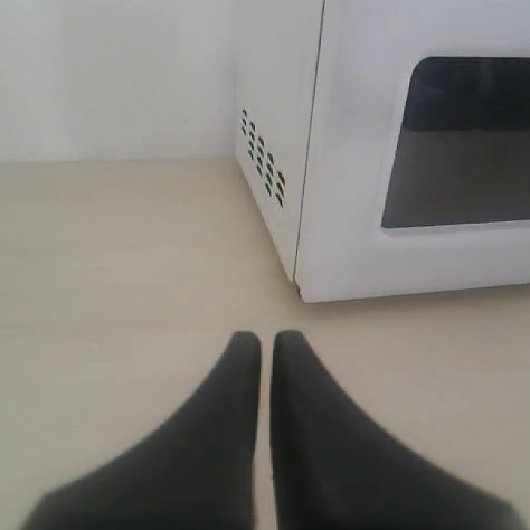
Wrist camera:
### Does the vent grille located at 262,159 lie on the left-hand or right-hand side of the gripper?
left

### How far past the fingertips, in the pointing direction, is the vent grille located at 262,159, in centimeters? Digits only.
41.4

